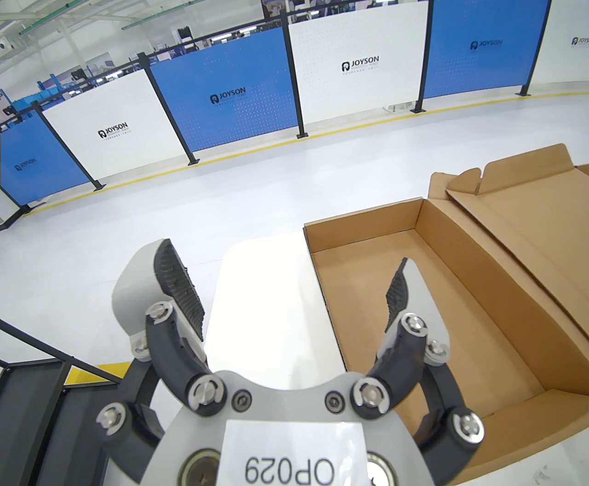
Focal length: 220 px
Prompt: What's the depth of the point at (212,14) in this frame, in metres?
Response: 2.7

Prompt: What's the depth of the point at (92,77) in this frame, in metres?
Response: 2.2

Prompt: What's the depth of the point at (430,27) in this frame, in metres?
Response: 2.0

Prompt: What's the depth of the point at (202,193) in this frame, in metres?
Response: 2.2

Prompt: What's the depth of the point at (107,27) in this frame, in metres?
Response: 2.9

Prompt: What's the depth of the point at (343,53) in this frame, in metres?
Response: 2.2

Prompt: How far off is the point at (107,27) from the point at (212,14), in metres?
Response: 1.7

